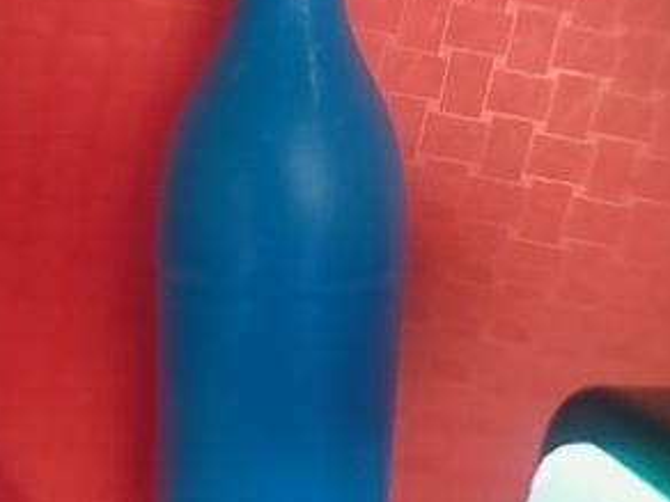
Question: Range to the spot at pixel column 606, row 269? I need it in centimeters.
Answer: 15.1 centimetres

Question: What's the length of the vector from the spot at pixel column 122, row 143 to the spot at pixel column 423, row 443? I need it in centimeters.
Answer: 8.1 centimetres

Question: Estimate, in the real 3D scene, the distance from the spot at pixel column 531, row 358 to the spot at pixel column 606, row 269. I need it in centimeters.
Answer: 2.2 centimetres

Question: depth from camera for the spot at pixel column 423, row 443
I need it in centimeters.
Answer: 15.3 centimetres

